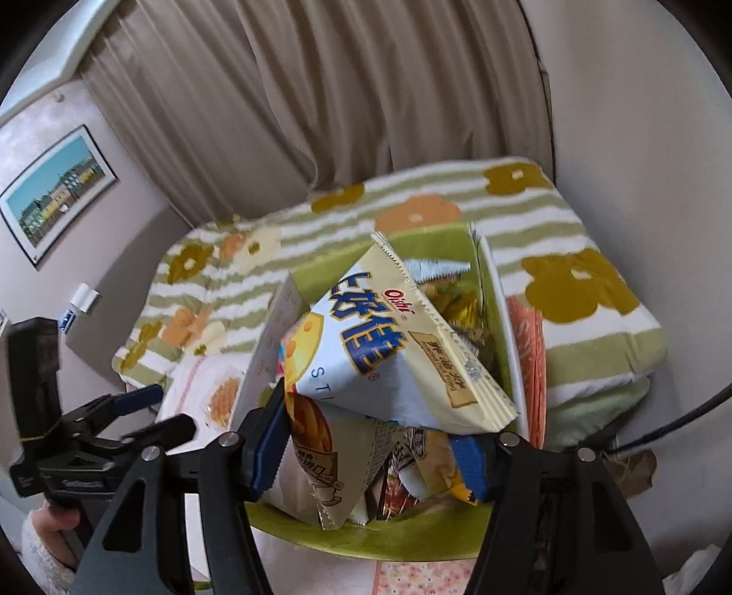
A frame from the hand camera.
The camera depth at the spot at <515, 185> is 80.5 centimetres.
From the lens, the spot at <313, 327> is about 10.2 centimetres away.
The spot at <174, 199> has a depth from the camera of 140.9 centimetres.
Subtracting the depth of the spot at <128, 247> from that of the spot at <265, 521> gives -96.4 centimetres.
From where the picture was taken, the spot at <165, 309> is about 105.9 centimetres away.
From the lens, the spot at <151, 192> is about 130.1 centimetres away.
